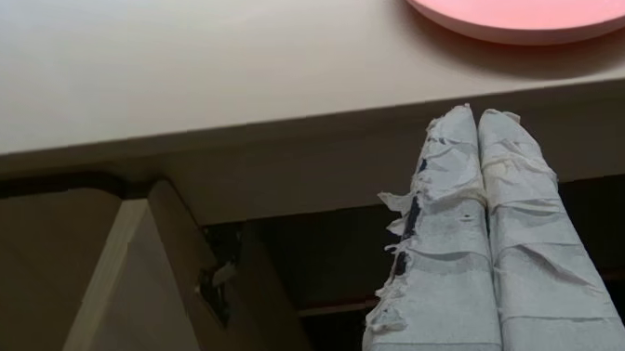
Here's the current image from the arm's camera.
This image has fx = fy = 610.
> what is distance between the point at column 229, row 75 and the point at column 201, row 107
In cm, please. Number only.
3.2
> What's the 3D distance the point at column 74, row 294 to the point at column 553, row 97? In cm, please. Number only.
38.3
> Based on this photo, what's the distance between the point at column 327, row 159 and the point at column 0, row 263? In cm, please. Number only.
25.2
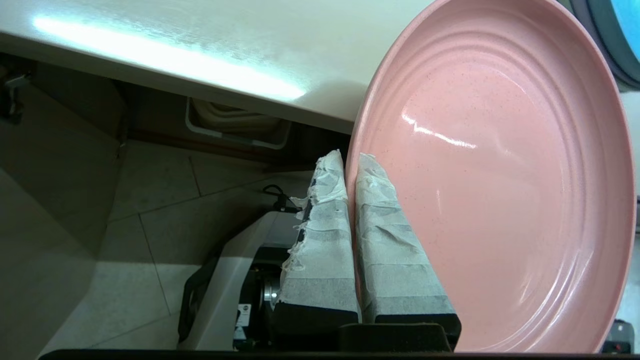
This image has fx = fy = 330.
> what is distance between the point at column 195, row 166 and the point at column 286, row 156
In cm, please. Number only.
29.7
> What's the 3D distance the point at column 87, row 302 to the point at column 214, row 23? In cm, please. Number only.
104.1
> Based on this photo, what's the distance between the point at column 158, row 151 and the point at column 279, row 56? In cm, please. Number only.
90.4
